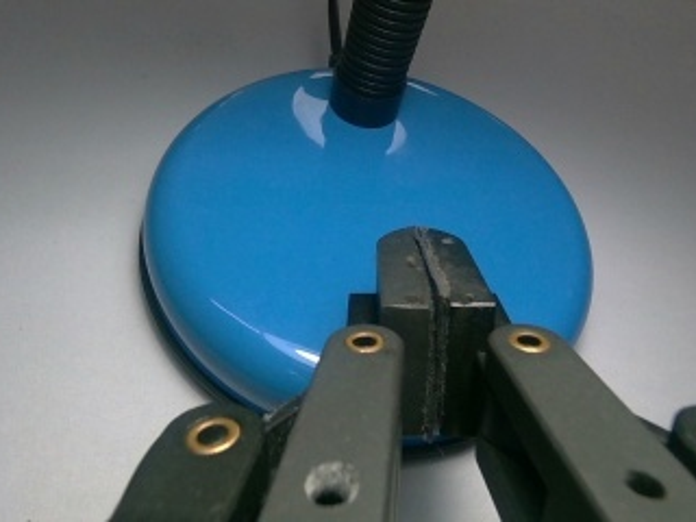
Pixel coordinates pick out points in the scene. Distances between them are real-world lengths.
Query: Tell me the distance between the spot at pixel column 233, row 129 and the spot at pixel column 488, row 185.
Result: 3.3 inches
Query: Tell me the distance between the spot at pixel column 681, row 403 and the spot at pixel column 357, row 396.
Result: 5.3 inches
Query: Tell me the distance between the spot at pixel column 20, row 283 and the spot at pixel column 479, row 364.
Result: 5.0 inches
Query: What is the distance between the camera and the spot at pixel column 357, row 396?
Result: 2.4 inches
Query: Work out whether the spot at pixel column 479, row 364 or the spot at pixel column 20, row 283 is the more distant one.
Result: the spot at pixel column 20, row 283
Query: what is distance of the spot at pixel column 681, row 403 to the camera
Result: 5.6 inches
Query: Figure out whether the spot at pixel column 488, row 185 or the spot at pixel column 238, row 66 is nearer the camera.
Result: the spot at pixel column 488, row 185
